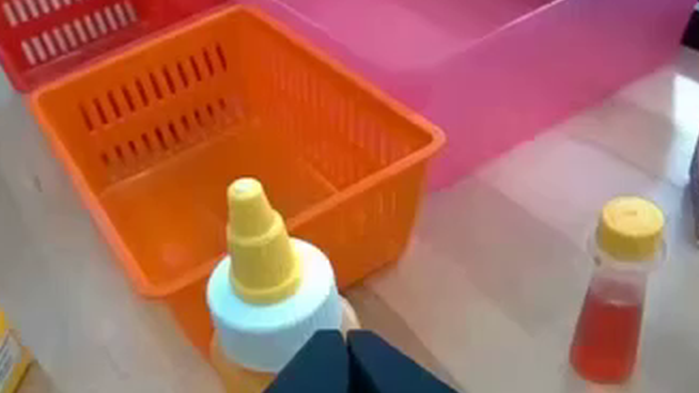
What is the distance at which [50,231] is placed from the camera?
31.2cm

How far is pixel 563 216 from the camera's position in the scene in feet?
0.929

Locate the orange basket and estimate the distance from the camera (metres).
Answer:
[231,139], 0.344 metres

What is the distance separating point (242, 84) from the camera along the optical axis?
0.345m

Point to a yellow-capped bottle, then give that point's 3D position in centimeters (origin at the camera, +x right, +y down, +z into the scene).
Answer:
(259, 295), at (-1.8, 2.0, 13.6)

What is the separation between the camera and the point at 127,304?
0.893 ft

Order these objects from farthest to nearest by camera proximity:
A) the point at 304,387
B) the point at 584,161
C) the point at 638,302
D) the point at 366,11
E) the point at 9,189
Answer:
the point at 366,11 → the point at 9,189 → the point at 584,161 → the point at 638,302 → the point at 304,387

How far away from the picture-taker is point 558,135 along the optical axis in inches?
12.69

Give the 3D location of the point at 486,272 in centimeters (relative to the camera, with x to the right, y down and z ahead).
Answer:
(5.1, 2.9, 26.6)

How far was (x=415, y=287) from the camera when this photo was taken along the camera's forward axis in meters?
0.264

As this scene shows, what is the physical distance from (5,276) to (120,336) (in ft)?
0.240

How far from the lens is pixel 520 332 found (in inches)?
9.59

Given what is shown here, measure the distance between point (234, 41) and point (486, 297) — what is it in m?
0.171

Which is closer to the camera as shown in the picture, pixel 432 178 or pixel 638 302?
pixel 638 302

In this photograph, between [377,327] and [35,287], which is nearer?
[377,327]

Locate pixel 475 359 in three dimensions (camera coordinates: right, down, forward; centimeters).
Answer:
(4.2, 5.6, 23.7)

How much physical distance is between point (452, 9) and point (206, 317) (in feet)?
0.871

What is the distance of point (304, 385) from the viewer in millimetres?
82

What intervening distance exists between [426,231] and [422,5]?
189 mm
